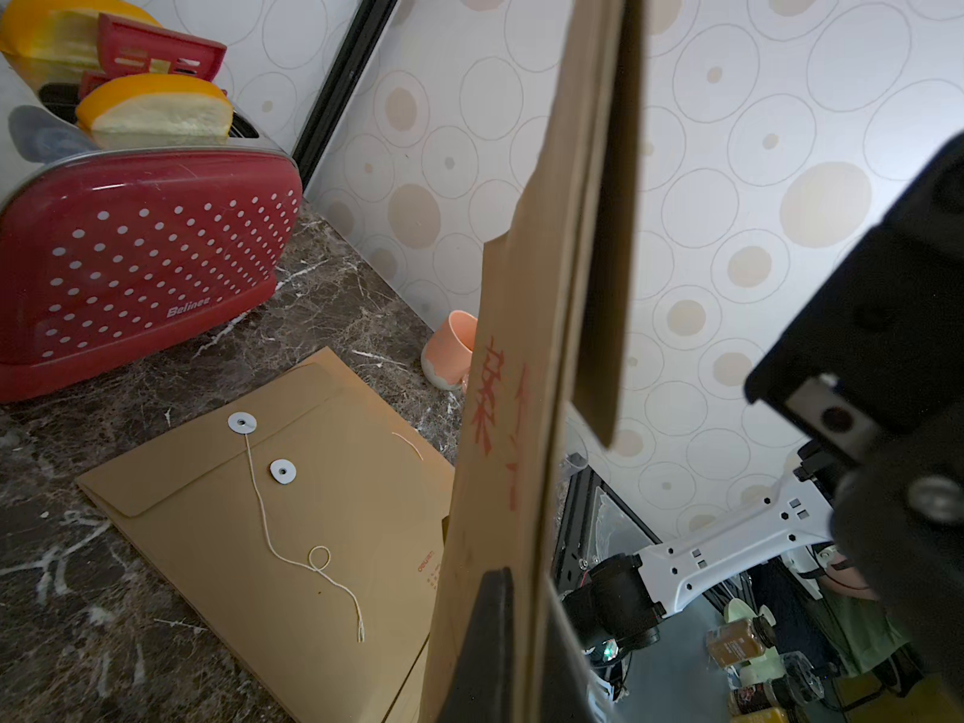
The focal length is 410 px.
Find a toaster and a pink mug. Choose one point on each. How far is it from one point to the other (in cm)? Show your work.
Toaster: pixel (109, 244), depth ≈ 27.2 cm
Pink mug: pixel (446, 355), depth ≈ 60.3 cm
Offset across the image ≈ 18.6 cm
Depth offset = 60.3 − 27.2 = 33.1 cm
Total distance = √(offset across the image² + depth offset²) = √(18.6² + 33.1²) = 38.0 cm
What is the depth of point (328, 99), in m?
0.673
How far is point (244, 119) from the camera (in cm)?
37.5
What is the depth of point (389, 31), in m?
0.641
